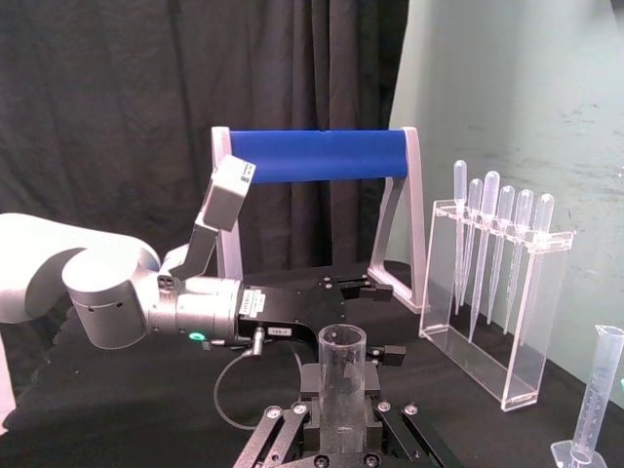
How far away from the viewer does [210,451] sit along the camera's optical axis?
1.146 feet

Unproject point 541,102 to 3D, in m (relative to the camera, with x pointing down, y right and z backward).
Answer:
(-0.275, 0.451, -0.760)

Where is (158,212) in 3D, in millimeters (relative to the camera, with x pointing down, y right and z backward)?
(-82, -458, -1116)

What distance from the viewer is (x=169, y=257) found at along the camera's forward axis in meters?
0.330

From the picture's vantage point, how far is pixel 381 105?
109.7 centimetres

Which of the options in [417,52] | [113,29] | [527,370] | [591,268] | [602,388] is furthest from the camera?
[417,52]

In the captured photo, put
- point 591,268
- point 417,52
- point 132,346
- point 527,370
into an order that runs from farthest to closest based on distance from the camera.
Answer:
point 417,52 → point 591,268 → point 132,346 → point 527,370

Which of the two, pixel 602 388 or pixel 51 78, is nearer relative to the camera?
pixel 602 388

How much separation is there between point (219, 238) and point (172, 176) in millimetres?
688

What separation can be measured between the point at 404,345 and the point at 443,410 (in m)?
0.122

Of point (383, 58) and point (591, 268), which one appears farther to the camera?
point (383, 58)

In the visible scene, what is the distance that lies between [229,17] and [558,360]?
3.668 ft

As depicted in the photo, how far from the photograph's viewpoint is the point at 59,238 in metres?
0.360

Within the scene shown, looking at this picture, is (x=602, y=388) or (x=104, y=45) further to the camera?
(x=104, y=45)

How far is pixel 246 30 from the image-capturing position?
1009 millimetres

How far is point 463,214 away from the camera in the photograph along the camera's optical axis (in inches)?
17.78

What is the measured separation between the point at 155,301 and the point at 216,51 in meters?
0.896

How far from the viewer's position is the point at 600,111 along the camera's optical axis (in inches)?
25.62

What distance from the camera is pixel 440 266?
0.506 meters

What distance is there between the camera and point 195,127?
1064 millimetres

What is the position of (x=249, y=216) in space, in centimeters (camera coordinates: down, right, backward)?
(-6.9, -19.6, -113.3)

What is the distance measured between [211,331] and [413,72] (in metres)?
1.122

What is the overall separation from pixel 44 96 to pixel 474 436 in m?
1.213
